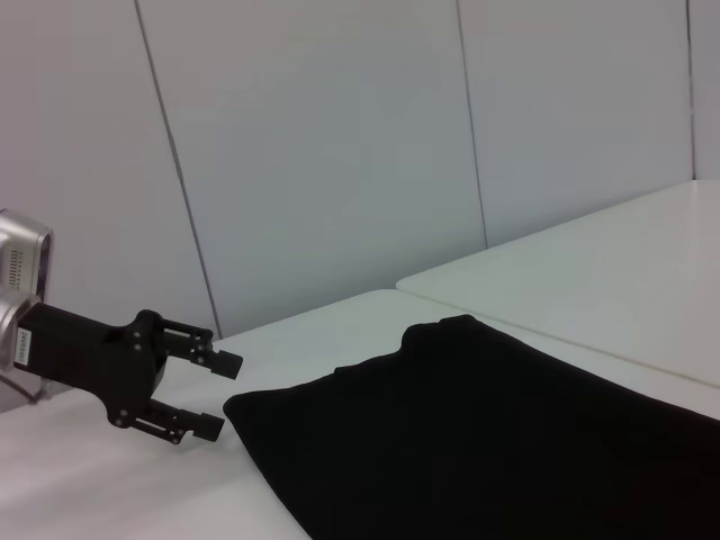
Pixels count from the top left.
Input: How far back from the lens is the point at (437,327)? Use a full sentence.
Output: The distance between the lens and the point at (437,327) is 26.1in.
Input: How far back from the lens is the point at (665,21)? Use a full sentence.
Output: The distance between the lens and the point at (665,21) is 39.4in.
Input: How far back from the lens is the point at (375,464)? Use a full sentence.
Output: The distance between the lens and the point at (375,464) is 17.6in.
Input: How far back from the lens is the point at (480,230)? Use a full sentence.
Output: The distance between the lens and the point at (480,230) is 37.5in.
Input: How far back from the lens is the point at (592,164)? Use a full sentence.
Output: The distance between the lens and the point at (592,164) is 39.6in.
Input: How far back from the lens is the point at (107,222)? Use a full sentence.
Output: The distance between the lens and the point at (107,222) is 29.6in.
